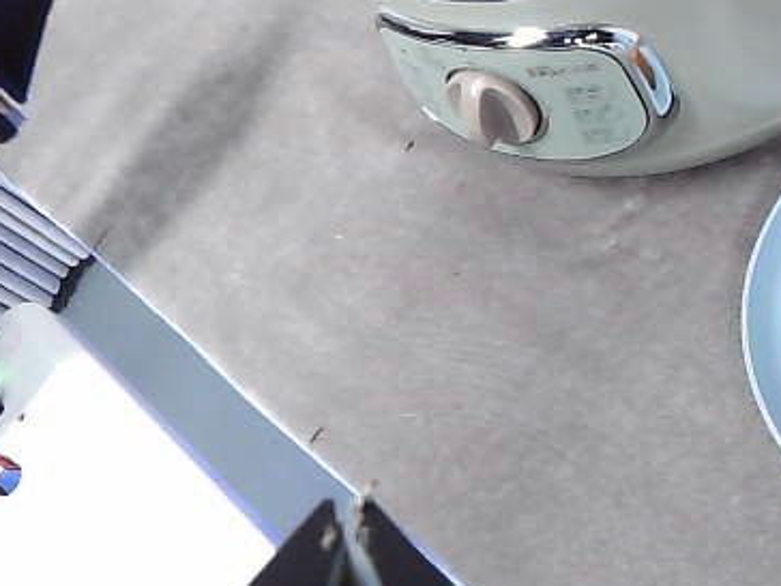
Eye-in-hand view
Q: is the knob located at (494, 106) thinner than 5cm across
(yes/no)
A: Yes
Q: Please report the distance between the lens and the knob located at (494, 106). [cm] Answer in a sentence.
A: The knob located at (494, 106) appears at a camera distance of 36.6cm.
